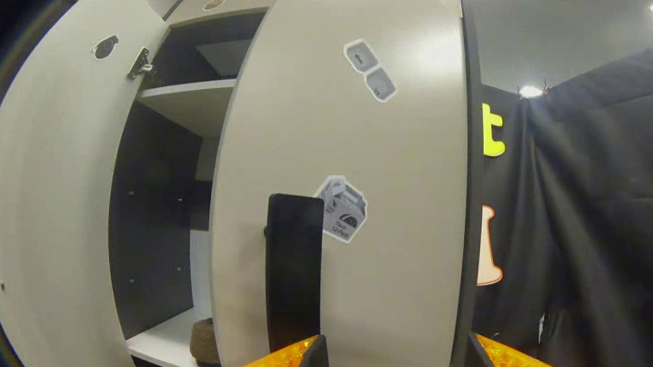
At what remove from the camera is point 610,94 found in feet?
1.901

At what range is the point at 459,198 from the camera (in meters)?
0.284

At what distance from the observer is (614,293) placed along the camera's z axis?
0.472 metres

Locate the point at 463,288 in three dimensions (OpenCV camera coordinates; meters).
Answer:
(0.146, 0.130, 0.272)

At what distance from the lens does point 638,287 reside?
1.275ft

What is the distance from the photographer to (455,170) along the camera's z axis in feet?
0.942

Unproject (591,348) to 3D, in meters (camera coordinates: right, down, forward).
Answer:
(0.801, 0.579, 0.476)

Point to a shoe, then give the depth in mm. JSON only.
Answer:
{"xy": [205, 342], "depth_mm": 326}

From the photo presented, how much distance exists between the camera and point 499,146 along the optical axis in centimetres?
97.4

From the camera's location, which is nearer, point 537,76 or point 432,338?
point 432,338

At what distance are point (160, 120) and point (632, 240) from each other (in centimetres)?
121.1

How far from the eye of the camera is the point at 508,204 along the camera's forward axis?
0.903 meters

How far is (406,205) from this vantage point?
271mm

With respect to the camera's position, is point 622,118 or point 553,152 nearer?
point 622,118

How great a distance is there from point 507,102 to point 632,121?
0.609 m

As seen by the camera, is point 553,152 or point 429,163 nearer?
point 429,163

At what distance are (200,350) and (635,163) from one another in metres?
1.134

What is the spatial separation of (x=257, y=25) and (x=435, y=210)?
481 mm
